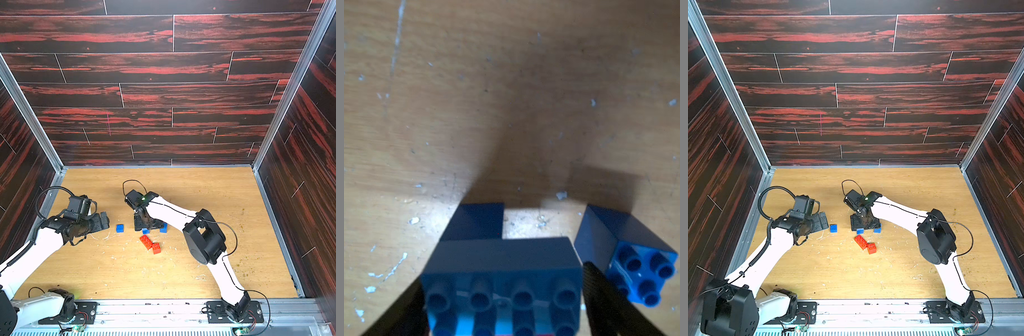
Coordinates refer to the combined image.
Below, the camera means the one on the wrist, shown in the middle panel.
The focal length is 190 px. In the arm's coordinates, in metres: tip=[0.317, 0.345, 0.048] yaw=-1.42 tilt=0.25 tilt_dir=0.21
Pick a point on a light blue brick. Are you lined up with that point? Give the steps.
Light blue brick: at (501, 262)
Where the gripper would land: (506, 232)
Error right in the image ≈ -0.002 m
Error up in the image ≈ 0.025 m (measured in the arm's xy plane; from this camera angle, the point appears below the landing spot)
Image right, in the arm's axes = (cos(yaw), sin(yaw)) = (cos(-1.42), sin(-1.42)) = (0.150, -0.989)
Image up, in the arm's axes = (-sin(yaw), cos(yaw)) = (0.989, 0.150)
Move = error right × image right + error up × image up = -0.002 × (0.150, -0.989) + 0.025 × (0.989, 0.150) = (0.024, 0.006) m
New position = tip + move = (0.317, 0.345) + (0.024, 0.006) = (0.341, 0.351) m
Distance to move = √(0.024² + 0.006²) = 0.025 m
Lined up (within 0.02 m)? 0.025 ≥ 0.02, so no
